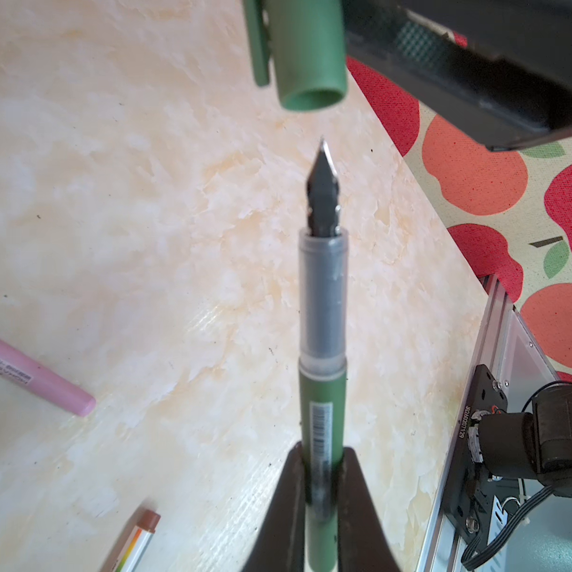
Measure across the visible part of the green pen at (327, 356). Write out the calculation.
True span ≈ 1.0 cm
Opposite edges: (300, 356), (345, 356)
Apparent span = 345 - 300 = 45 px
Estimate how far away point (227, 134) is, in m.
0.300
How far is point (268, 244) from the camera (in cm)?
28.9
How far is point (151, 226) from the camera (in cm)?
22.9
